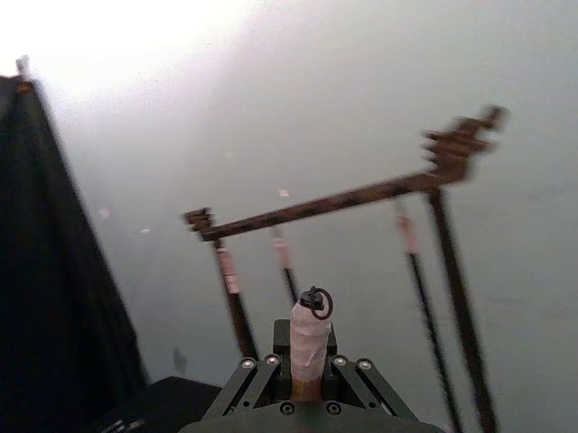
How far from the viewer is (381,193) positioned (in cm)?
25.7

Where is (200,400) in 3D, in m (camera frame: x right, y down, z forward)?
(-0.179, 0.381, 0.733)

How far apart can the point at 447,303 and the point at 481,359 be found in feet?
0.585

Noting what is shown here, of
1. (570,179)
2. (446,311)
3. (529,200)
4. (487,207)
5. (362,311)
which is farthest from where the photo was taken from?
(362,311)

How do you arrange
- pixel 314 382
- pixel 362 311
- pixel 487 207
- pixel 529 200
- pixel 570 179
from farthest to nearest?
1. pixel 362 311
2. pixel 487 207
3. pixel 529 200
4. pixel 570 179
5. pixel 314 382

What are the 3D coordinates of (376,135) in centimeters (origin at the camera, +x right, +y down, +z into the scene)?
(10.5, -9.6, 41.8)

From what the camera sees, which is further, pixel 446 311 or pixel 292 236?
pixel 292 236

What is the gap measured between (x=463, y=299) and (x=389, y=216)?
20.2cm

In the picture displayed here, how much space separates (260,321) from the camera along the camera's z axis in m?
0.632

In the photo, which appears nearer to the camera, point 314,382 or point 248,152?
point 314,382

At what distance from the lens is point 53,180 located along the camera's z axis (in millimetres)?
952

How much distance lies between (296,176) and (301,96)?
0.356 feet

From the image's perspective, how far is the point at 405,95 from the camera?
38.6 cm

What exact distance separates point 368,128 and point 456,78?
0.347 feet

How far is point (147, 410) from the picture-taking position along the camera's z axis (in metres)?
0.756

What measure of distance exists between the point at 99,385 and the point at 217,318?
487 millimetres

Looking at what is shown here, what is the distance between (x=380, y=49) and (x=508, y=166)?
0.601 feet

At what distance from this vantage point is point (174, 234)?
739mm

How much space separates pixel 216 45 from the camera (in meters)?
0.541

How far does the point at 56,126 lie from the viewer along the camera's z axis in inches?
38.78

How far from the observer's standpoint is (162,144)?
2.261ft

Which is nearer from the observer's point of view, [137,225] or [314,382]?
[314,382]

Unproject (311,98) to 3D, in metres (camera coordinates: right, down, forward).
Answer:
(0.031, -0.153, 0.460)
